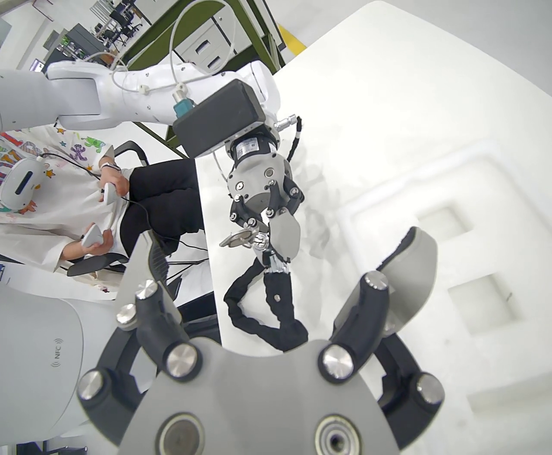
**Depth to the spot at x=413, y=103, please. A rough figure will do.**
The spot at x=413, y=103 sits about 0.31 meters away.

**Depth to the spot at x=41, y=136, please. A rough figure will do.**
The spot at x=41, y=136 sits about 0.65 meters away.

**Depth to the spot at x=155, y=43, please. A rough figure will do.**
The spot at x=155, y=43 sits about 0.67 meters away.

